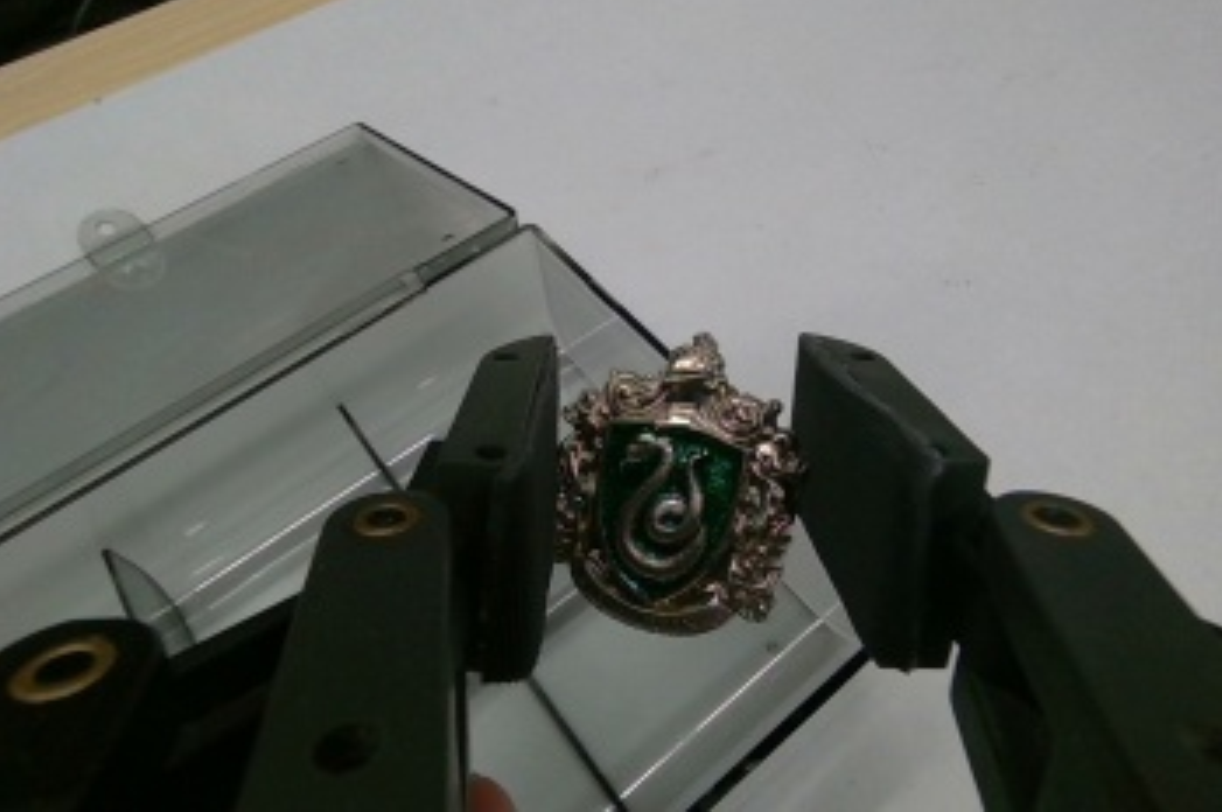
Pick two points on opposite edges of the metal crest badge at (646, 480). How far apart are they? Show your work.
Real size: about 2.8 cm
Edges: (563, 475), (794, 490)
Size in pixels = sqrt((794 - 563)^2 + (490 - 475)^2) = 231 px
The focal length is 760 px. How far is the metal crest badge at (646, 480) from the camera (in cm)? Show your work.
Depth = focal length * real size / size in pixels = 760 * 2.8 / 231 = 9.2 cm
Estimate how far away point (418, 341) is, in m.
0.224
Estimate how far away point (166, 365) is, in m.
0.226
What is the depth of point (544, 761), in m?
0.163
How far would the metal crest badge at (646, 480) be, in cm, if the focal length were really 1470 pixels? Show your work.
Depth = focal length * real size / size in pixels = 1470 * 2.8 / 231 = 17.8 cm
